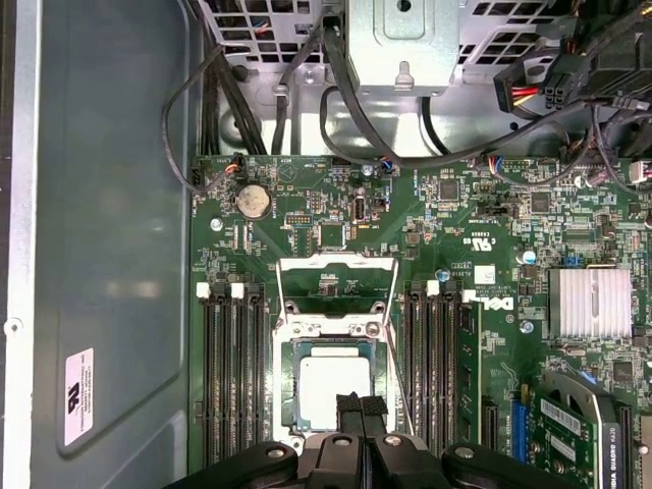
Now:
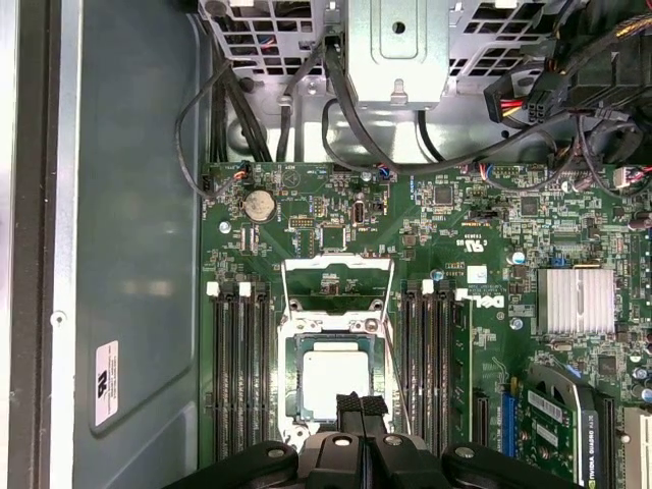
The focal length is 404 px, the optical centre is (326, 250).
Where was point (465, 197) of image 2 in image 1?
[472, 192]
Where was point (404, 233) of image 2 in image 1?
[408, 231]
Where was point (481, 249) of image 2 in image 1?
[489, 247]
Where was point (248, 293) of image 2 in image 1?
[240, 295]
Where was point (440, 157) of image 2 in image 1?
[445, 150]
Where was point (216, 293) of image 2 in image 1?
[207, 295]
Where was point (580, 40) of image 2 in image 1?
[600, 20]
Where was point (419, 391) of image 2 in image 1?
[423, 399]
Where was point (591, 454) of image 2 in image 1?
[613, 471]
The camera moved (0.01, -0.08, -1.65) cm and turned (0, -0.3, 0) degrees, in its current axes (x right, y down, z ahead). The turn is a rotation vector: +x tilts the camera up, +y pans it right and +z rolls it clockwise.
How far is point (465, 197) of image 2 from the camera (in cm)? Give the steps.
In image 1: (472, 192)
Lens distortion: small
With the camera's turn undone = (472, 192) rotated by (0, 0.3, 0) degrees = (474, 192)
Disparity in x = 474 - 465 = 9 px, too small to triangulate
Estimated depth ≈ 27.0 cm
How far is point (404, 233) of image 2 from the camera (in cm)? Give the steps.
In image 1: (408, 231)
Lens distortion: small
With the camera's turn undone = (408, 231) rotated by (0, 0.3, 0) degrees = (410, 231)
Disparity in x = 410 - 404 = 6 px, too small to triangulate
Estimated depth ≈ 26.9 cm
